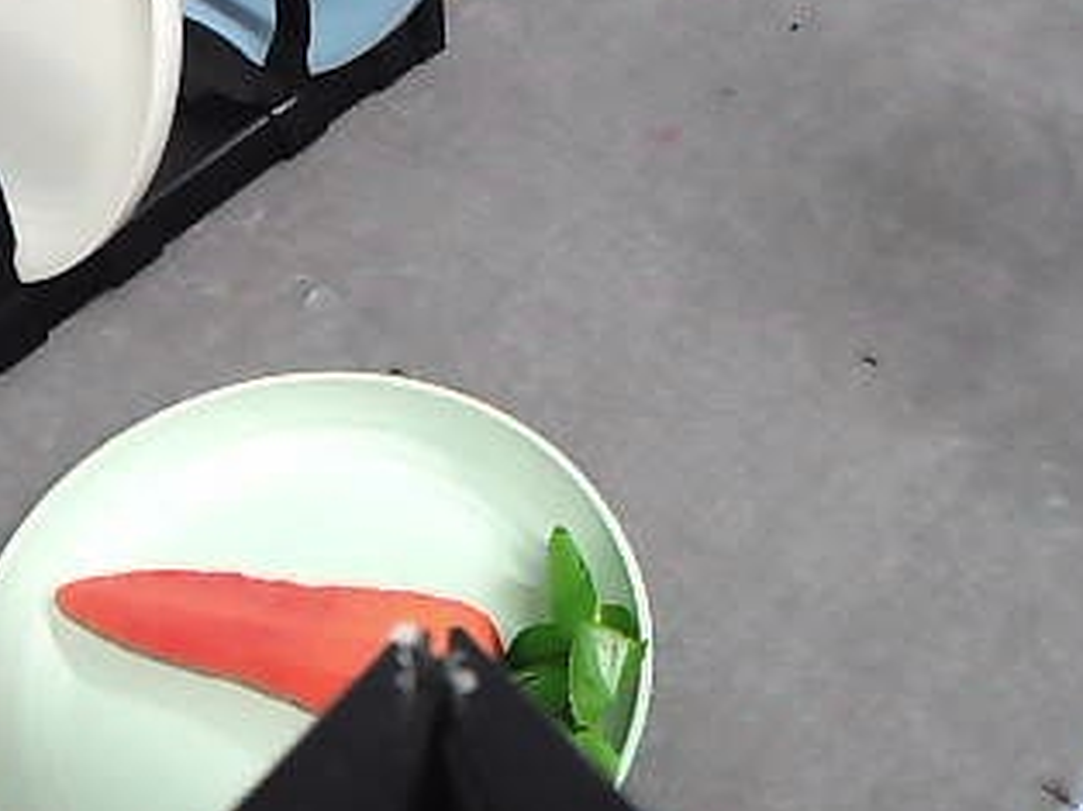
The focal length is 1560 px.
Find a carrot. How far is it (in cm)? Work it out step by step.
Location: (294, 640)
Endpoints: (272, 691), (283, 581)
Span in pixels = sqrt((283 - 272)^2 + (691 - 581)^2) = 111 px
Physical span: about 3.3 cm
Depth = focal length * physical span / span in pixels = 1560 * 3.3 / 111 = 46.4 cm
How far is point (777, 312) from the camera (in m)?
0.563
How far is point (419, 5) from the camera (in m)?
0.638
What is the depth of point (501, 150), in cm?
62.4
